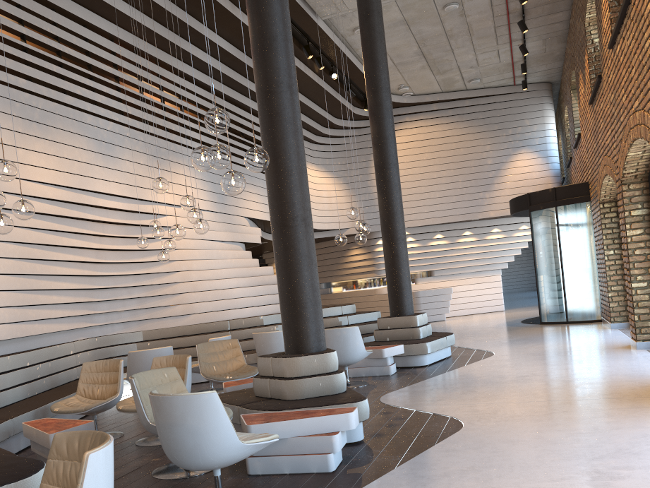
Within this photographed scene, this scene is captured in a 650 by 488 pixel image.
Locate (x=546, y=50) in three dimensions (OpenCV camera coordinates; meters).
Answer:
(5.09, -4.41, 15.00)

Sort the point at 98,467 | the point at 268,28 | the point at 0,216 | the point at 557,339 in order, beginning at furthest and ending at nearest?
the point at 557,339, the point at 268,28, the point at 0,216, the point at 98,467

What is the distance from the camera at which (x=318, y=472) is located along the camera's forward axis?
13.5 ft

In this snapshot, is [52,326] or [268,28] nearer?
[268,28]

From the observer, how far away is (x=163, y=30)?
32.7ft

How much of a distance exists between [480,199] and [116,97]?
11011mm

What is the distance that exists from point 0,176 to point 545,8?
11.1 meters

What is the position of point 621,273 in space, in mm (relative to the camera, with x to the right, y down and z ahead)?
(5133, 525, 10929)

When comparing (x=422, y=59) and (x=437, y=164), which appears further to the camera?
(x=437, y=164)

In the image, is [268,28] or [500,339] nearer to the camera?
[268,28]

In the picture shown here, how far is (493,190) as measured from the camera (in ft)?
57.1

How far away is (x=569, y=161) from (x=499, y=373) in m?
10.6

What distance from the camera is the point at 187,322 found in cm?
1014

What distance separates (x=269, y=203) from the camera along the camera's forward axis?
5533 mm

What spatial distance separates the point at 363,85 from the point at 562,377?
33.1 ft

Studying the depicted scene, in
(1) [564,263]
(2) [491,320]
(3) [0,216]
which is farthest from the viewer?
(2) [491,320]

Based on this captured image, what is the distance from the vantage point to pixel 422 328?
927cm

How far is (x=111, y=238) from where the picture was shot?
899 centimetres

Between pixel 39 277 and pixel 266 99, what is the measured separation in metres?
3.89

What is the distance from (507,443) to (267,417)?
174 centimetres

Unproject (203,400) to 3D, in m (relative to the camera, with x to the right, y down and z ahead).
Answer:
(-0.67, 0.86, 3.35)

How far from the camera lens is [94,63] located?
29.1 feet

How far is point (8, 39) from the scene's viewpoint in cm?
735
